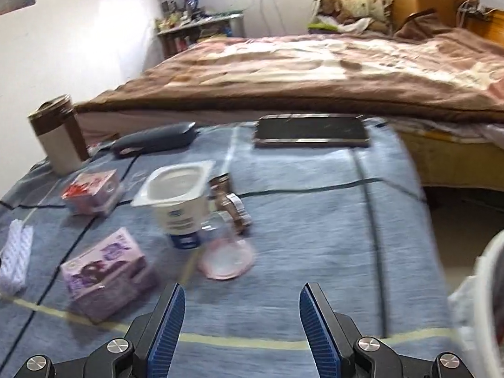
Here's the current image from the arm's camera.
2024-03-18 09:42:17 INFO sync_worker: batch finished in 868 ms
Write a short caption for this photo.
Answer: A gripper faces assorted household items on a blue cloth beside a bed.
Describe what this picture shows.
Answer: A two-fingered gripper points toward a blue cloth-covered surface holding small boxes, a plastic cup, a dark flat device and other items, with a bed behind it.
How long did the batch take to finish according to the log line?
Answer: The batch took 868 ms to finish.
Tell me how wide the peeled foil lid at pixel column 226, row 260 is. Measure in cm.
Answer: 4.7
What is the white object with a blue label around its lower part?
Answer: It is a white plastic cup, like a yogurt cup.
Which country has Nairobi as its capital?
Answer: Nairobi is the capital of Kenya.
